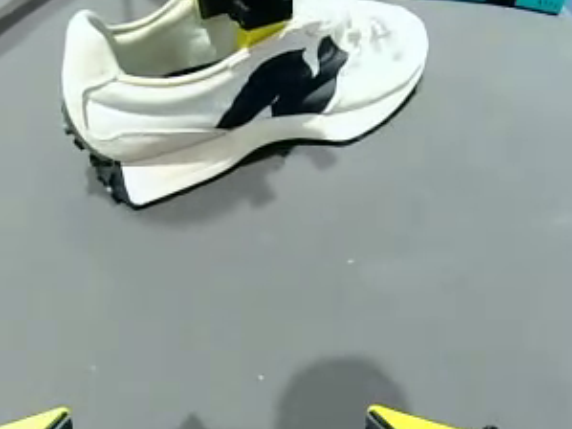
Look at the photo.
(1) How far away does pixel column 125, row 336 sit from the point where this was shot?
Solution: 21.6 cm
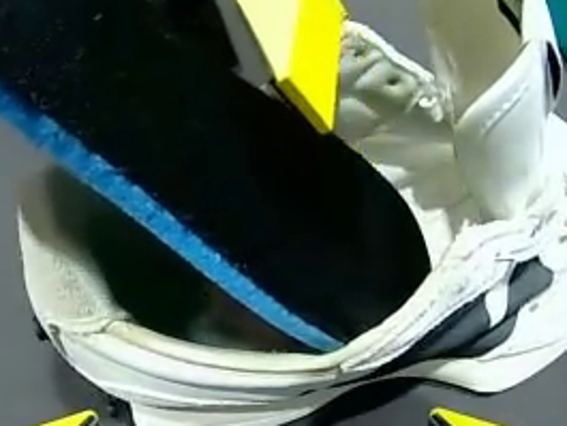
(2) How far away does pixel column 3, row 247 sit from the point where this was shot?
Solution: 23.7 cm
